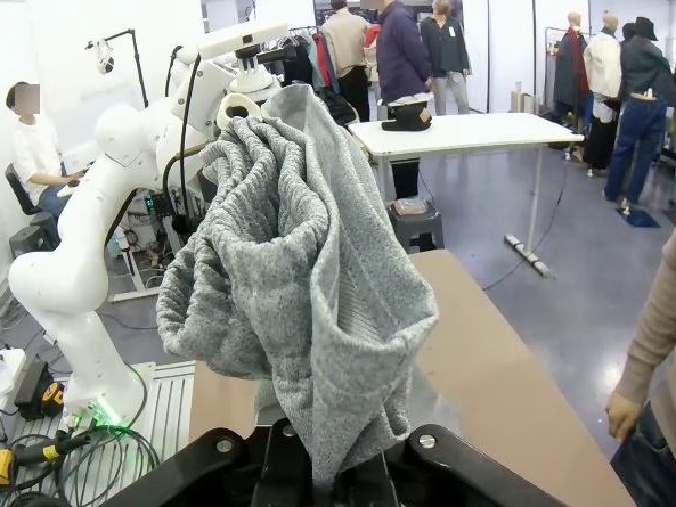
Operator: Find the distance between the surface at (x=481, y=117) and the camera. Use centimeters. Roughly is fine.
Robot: 225cm
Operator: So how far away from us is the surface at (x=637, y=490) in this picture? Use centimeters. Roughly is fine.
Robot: 49cm
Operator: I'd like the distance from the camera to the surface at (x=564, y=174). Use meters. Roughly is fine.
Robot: 3.64m
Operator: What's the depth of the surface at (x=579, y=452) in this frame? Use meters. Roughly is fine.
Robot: 0.47m
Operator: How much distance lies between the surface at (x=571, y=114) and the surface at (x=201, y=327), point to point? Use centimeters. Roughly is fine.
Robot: 463cm
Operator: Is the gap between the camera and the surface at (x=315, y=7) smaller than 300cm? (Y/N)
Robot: N
